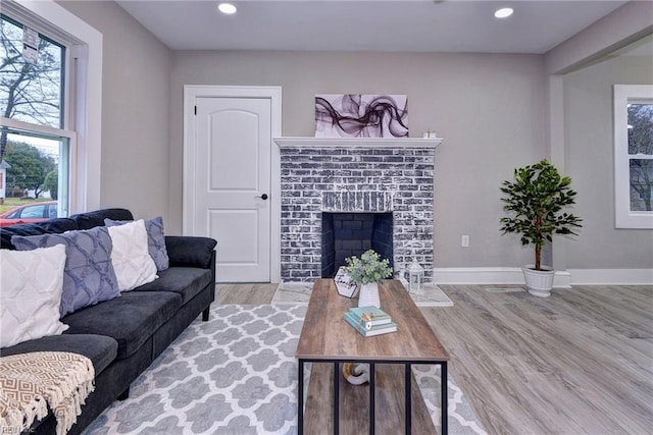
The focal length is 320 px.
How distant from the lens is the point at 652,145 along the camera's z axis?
11.9ft

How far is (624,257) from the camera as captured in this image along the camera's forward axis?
365 centimetres

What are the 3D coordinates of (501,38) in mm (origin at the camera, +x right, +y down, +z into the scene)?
(1782, -1829, 3258)

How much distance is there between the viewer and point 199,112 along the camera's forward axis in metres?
3.60

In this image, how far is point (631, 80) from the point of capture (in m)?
3.63

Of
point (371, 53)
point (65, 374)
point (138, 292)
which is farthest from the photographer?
point (371, 53)

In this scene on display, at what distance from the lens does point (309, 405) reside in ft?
4.87

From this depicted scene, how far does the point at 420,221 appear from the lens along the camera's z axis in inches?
139

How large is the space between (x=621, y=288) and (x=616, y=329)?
1407mm

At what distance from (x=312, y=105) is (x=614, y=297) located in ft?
12.1

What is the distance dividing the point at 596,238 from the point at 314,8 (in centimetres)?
389

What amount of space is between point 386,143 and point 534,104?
182cm

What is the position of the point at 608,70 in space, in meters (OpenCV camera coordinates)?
(3.20, -1.67, 3.63)

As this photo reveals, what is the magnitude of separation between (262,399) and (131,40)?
3.16 metres

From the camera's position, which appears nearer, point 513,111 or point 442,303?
point 442,303

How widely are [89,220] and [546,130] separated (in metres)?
4.44

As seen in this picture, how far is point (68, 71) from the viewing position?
2340 millimetres

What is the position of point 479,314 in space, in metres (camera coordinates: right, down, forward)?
(1.33, 0.84, 2.79)

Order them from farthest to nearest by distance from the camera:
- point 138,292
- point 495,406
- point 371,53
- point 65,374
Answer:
point 371,53 → point 138,292 → point 495,406 → point 65,374

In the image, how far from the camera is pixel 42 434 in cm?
102

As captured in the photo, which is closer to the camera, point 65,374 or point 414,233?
point 65,374

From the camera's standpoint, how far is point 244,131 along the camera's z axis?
3.60m
